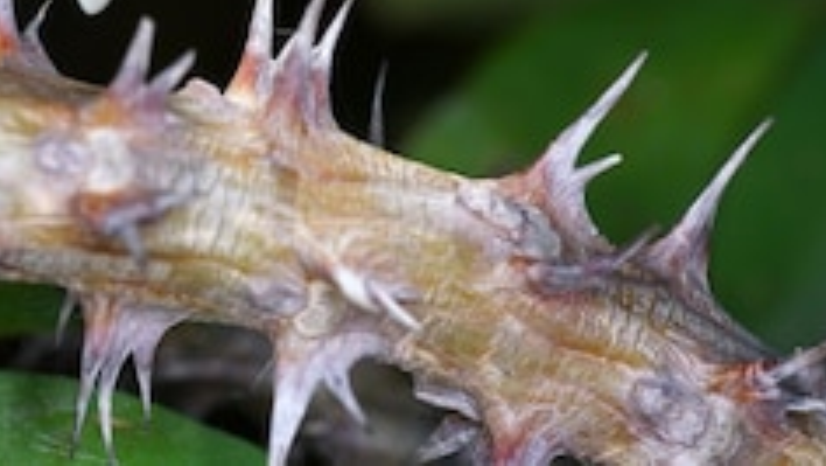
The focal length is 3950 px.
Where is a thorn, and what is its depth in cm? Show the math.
Position in the image: (568, 166)
Opposite edges: (554, 218), (642, 54)
Size in the image = √((642 − 554)² + (218 − 54)²) = 186 px
Physical size ≈ 1.0 cm
Distance from the camera = focal length × physical size / size in the image = 3950 × 1.0 / 186 = 21.2 cm
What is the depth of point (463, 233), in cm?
21.1
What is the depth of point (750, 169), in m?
0.299
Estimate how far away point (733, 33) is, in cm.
32.6
